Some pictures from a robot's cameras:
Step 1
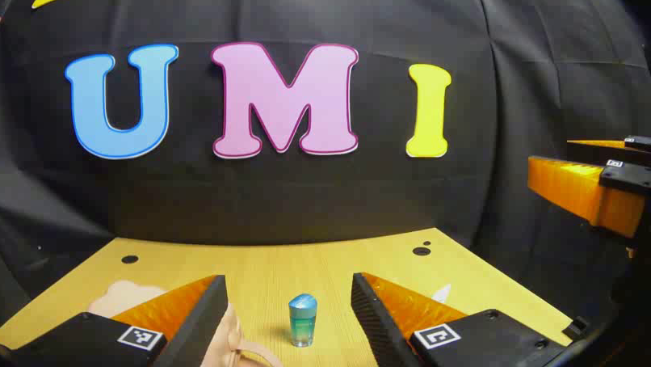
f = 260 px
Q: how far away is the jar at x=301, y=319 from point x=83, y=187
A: 0.705 meters
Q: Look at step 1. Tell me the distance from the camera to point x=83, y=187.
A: 0.509 meters
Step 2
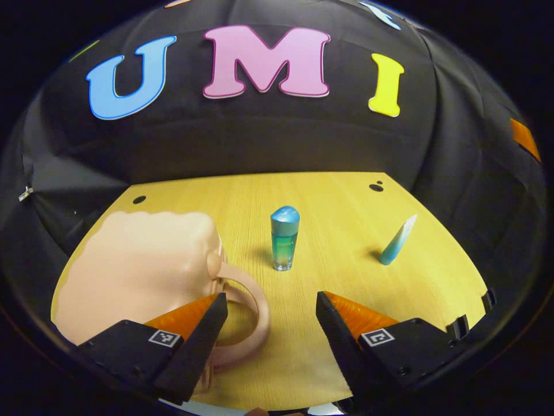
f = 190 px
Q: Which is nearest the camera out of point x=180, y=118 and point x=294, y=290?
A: Point x=294, y=290
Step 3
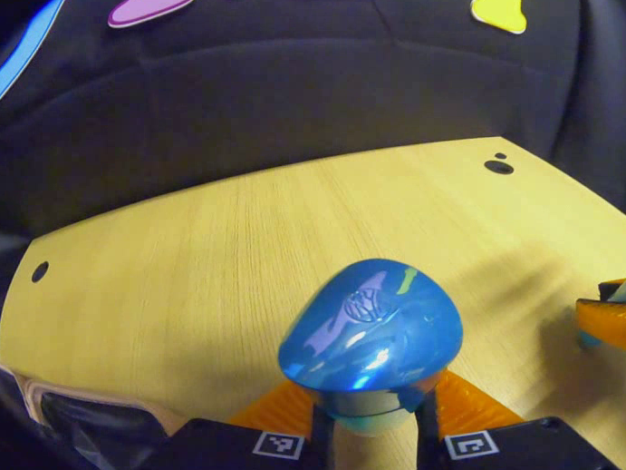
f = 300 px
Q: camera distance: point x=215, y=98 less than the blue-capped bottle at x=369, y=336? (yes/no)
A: No
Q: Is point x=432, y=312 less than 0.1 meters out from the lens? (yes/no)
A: Yes
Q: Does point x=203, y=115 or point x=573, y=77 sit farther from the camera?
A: Point x=573, y=77
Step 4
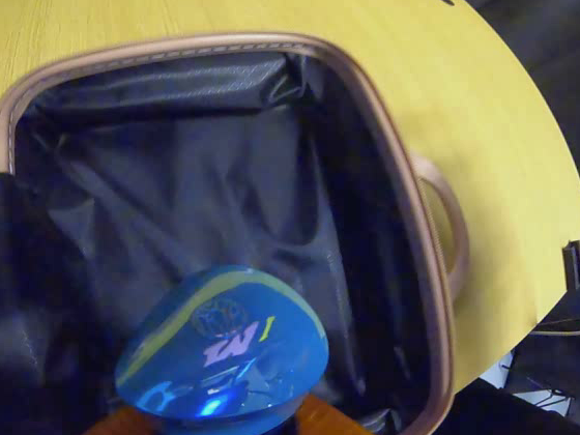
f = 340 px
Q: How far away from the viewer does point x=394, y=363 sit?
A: 0.215 meters
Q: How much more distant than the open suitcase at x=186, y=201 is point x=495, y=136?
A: 0.175 meters
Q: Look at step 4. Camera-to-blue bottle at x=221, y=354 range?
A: 0.072 meters
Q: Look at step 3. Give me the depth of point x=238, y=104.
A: 0.355 meters
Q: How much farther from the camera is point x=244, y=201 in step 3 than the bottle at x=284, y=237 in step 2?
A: 0.137 meters
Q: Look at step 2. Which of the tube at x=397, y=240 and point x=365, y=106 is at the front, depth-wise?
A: The tube at x=397, y=240
